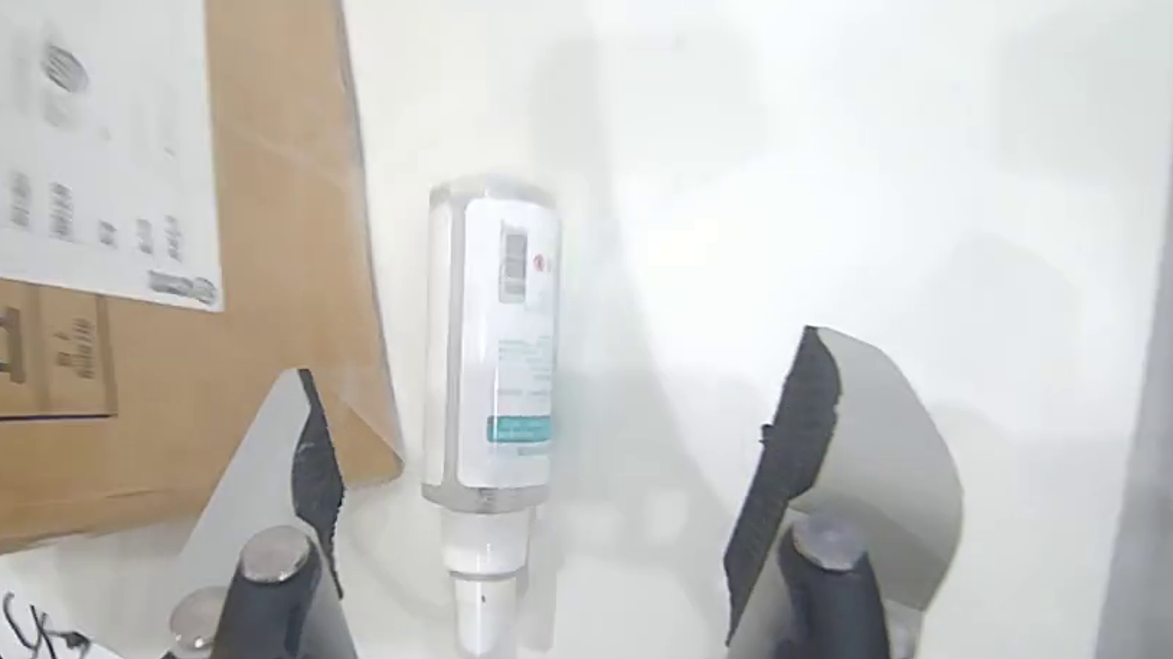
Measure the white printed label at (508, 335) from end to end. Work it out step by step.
True size ≈ 8.6 cm
Edges: (503, 486), (513, 200)
Size in the image = √((513 − 503)² + (486 − 200)²) = 286 px
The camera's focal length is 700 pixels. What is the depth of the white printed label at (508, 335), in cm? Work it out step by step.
Depth = focal length × true size ÷ size in the image = 700 × 8.6 ÷ 286 = 21.0 cm
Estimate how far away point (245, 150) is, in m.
0.212
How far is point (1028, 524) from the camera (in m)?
0.165
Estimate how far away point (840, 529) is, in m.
0.084
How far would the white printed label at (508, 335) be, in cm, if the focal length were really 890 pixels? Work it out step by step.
Depth = focal length × true size ÷ size in the image = 890 × 8.6 ÷ 286 = 26.8 cm
